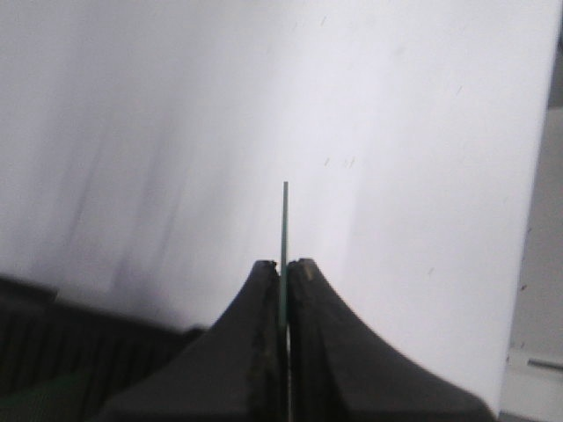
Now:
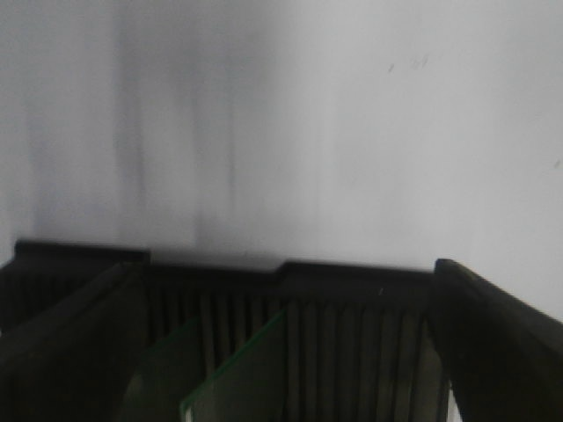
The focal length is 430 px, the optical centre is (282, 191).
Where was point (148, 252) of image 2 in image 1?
[56, 290]
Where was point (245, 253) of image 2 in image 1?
[157, 310]
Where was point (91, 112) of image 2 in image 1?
[48, 147]
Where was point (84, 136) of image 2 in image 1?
[30, 165]
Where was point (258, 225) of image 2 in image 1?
[178, 284]
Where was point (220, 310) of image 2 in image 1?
[123, 356]
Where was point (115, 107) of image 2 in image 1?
[74, 148]
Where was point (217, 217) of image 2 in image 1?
[140, 269]
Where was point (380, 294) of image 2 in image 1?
hidden
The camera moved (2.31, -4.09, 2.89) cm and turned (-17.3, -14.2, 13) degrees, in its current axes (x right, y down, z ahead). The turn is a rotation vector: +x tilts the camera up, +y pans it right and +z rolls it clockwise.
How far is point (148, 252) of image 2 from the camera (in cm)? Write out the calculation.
Match in image 1: (56, 290)
Lens distortion: small
Without the rotation = (56, 290) rotated by (17.3, 14.2, -13) degrees = (194, 187)
Parallax in y = 187 − 252 = -65 px
Pixels from centre = 187 − 191 = -4 px
Depth = (focal length × move down − pixels from centre × move ahead) / parallax = (430 × (-4.09) − (-4) × 2.89) / (-65) = (-1758.7 − (-11.56)) / (-65) = -1747.14 / (-65) = 26.9 cm
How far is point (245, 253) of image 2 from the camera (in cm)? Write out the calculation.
Match in image 1: (157, 310)
Lens distortion: small
Without the rotation = (157, 310) rotated by (17.3, 14.2, -13) degrees = (283, 187)
Parallax in y = 187 − 253 = -66 px
Pixels from centre = 187 − 191 = -4 px
Depth = (focal length × move down − pixels from centre × move ahead) / parallax = (430 × (-4.09) − (-4) × 2.89) / (-66) = (-1758.7 − (-11.56)) / (-66) = -1747.14 / (-66) = 26.5 cm
